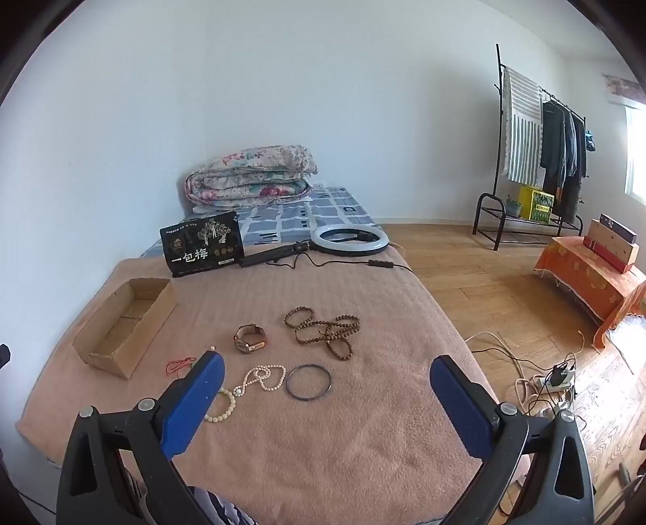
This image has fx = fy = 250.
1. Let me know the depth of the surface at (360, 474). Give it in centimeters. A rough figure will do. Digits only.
23
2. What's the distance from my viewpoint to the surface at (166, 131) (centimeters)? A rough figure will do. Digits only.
95
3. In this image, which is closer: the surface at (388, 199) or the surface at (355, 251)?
surface at (355, 251)
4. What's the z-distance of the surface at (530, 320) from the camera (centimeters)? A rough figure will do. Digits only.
89
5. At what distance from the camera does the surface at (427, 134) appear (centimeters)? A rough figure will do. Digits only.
159
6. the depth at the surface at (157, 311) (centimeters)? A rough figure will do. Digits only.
44
